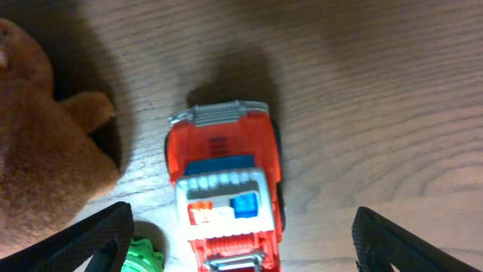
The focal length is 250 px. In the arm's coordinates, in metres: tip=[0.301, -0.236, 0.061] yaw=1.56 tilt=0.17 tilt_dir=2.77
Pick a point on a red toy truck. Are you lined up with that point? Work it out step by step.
Red toy truck: at (222, 146)
Where the gripper would land: (238, 219)
Error right in the picture ≈ -0.006 m
Error up in the picture ≈ 0.023 m
Picture right, in the arm's axes = (cos(yaw), sin(yaw)) = (cos(1.56), sin(1.56)) = (0.011, 1.000)
Picture up, in the arm's axes = (-sin(yaw), cos(yaw)) = (-1.000, 0.011)
Move = error right × picture right + error up × picture up = -0.006 × (0.011, 1.000) + 0.023 × (-1.000, 0.011) = (-0.023, -0.006) m
New position = tip + move = (0.301, -0.236) + (-0.023, -0.006) = (0.278, -0.242) m
Distance to move = √((-0.023)² + (-0.006)²) = 0.024 m
Lined up (within 0.02 m)? 0.024 ≥ 0.02, so no
